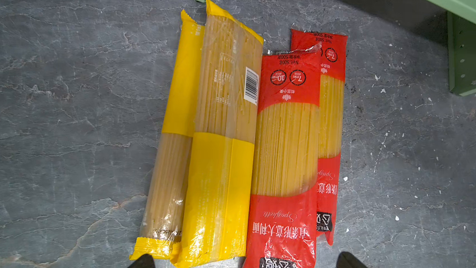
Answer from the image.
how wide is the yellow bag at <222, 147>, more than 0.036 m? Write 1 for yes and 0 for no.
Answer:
1
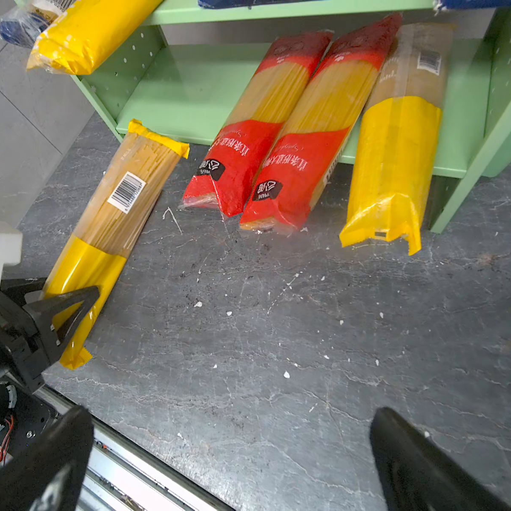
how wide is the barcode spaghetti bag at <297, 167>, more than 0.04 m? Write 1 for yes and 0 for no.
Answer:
1
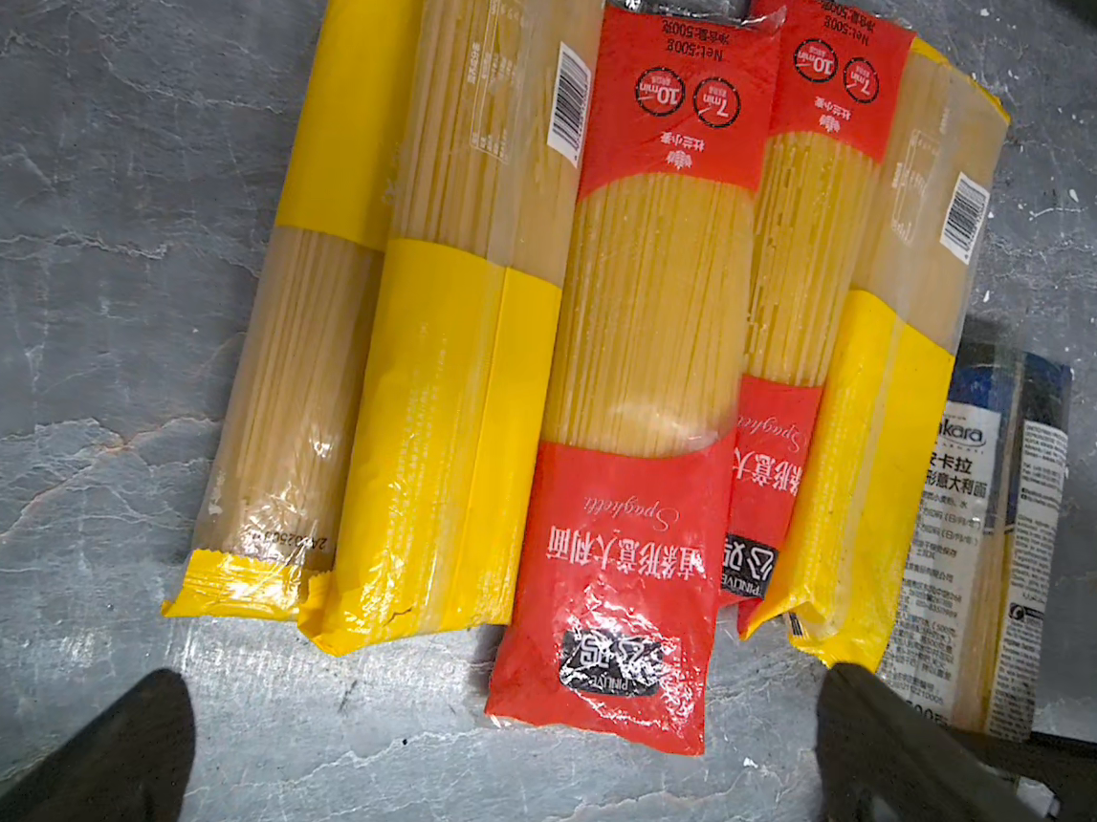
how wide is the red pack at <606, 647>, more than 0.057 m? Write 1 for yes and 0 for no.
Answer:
1
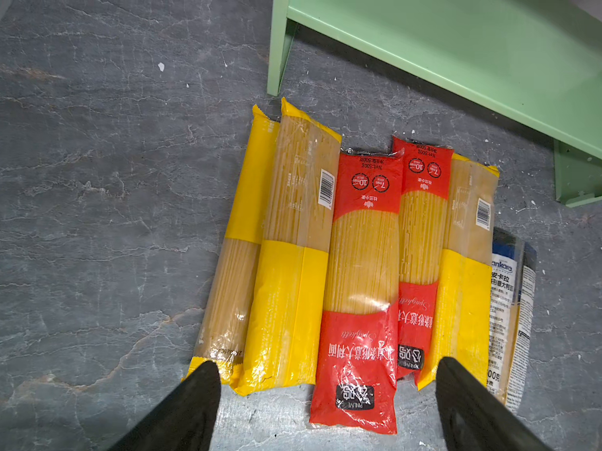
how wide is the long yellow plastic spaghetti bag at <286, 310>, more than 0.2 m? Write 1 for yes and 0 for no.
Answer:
0
